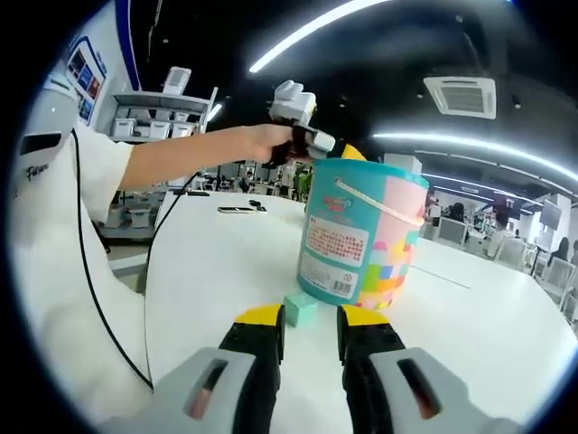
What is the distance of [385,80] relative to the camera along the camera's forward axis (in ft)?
6.630

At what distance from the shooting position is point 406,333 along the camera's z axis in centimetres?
19.3

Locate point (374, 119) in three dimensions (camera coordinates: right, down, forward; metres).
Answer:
(1.531, -2.171, 3.464)

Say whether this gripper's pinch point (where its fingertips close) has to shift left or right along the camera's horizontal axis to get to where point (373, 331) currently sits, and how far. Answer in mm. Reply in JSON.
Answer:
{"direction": "right", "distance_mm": 23}

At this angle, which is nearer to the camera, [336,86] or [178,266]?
[178,266]

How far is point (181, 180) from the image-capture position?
202.4 cm

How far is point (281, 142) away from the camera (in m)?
0.287

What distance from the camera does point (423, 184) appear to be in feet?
0.734

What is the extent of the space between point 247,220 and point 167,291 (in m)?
0.519

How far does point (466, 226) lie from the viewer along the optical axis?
1.798 metres

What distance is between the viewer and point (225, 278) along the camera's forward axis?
273 millimetres

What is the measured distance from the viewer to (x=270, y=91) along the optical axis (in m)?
3.114

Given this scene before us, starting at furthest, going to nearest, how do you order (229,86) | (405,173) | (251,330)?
(229,86) → (405,173) → (251,330)

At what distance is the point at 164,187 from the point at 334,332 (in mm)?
2310

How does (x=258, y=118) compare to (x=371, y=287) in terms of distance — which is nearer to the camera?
(x=371, y=287)

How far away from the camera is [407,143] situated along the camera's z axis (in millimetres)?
4140

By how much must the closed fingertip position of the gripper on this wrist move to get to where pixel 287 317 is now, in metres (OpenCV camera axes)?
(-0.030, 0.062, 0.080)

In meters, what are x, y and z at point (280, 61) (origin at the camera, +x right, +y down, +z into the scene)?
(-0.347, -2.408, 2.112)

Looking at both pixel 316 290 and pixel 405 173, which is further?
pixel 316 290

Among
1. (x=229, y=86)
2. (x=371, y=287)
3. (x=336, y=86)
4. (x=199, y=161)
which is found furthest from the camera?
(x=229, y=86)

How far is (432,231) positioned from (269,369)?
3.287m

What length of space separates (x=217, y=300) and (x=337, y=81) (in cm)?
332.0

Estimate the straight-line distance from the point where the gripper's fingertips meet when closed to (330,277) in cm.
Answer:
13.1

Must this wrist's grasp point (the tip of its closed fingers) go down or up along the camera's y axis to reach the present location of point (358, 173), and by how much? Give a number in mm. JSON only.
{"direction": "up", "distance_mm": 114}

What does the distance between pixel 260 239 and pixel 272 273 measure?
19.6 centimetres

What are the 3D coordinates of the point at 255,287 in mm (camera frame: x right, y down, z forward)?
(-73, 101, 269)

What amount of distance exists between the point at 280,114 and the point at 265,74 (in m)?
3.291
